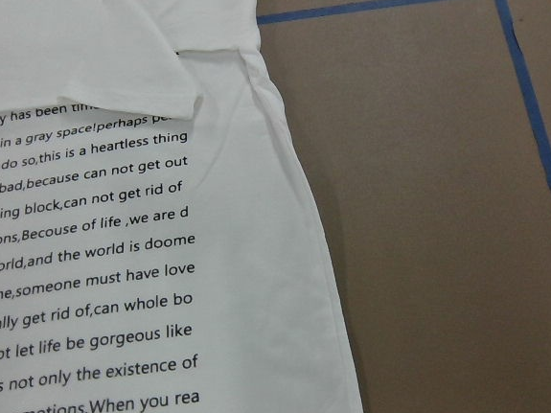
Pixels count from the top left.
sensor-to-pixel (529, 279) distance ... 30.2 centimeters.
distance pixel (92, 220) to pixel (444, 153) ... 28.3 centimeters.
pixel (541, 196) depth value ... 32.1 centimeters.
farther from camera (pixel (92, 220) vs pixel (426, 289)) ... Pixel (92, 220).
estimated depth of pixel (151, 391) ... 30.6 centimeters.
